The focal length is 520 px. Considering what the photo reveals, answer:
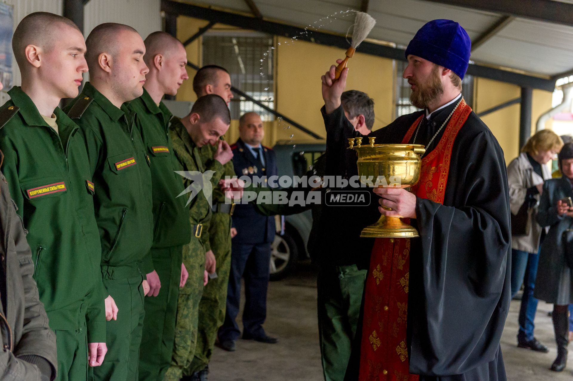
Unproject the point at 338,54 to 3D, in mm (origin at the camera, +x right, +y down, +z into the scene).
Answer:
(841, -2202, 8477)

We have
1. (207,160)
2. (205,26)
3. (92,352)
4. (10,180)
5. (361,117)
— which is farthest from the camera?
(205,26)

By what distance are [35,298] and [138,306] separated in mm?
882

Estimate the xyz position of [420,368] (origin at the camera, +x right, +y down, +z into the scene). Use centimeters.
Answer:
(43, 56, 166)

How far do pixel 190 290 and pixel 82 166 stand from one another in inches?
47.4

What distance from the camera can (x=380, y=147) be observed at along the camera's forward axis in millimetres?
1601

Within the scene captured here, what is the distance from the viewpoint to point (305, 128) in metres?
9.41

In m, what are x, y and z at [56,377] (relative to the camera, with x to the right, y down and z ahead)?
(-0.62, 0.51, 1.42)

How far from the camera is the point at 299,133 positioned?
30.5 feet

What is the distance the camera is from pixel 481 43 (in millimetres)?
7426

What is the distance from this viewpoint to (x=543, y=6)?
4742 mm

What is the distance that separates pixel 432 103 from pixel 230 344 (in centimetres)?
268

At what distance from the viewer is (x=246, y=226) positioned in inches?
160

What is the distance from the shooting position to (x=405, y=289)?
6.04 ft

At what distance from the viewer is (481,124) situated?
182cm

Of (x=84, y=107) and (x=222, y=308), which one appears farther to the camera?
(x=222, y=308)

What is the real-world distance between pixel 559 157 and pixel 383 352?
2.66m

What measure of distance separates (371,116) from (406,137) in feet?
2.47

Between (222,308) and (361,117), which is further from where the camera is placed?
(222,308)

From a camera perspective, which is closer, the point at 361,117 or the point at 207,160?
the point at 361,117

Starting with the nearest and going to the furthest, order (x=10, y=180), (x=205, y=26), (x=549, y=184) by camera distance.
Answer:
1. (x=10, y=180)
2. (x=549, y=184)
3. (x=205, y=26)

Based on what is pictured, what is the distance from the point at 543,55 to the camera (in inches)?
290

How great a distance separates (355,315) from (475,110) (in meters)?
8.26
